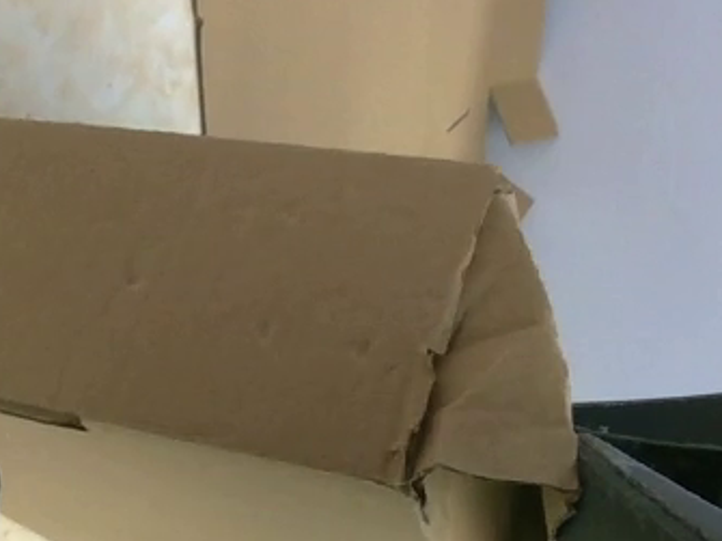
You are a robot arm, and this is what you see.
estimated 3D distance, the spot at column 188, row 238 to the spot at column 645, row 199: 739 mm
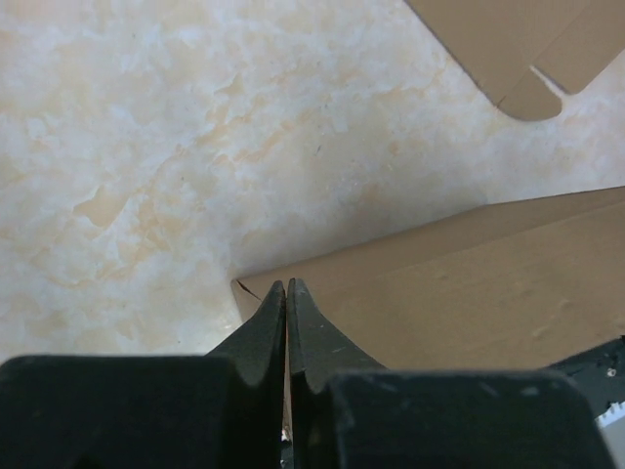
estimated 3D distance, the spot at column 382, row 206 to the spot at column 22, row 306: 312 mm
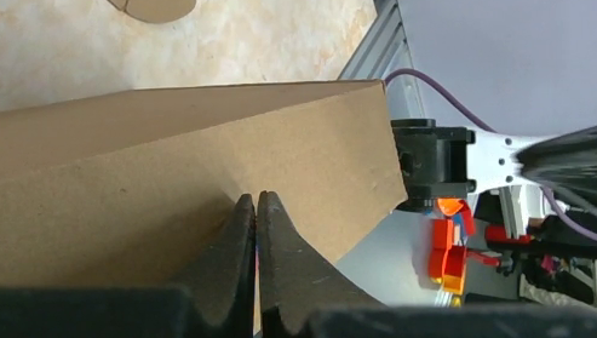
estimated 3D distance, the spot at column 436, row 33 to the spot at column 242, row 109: 669 mm
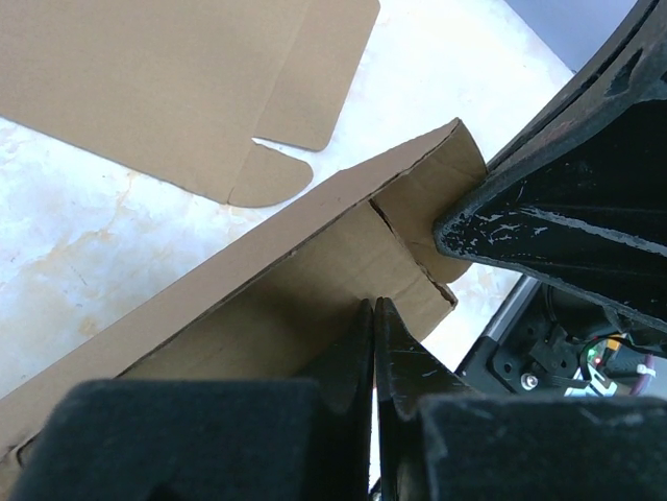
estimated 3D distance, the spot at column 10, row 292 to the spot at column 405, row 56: 365 mm
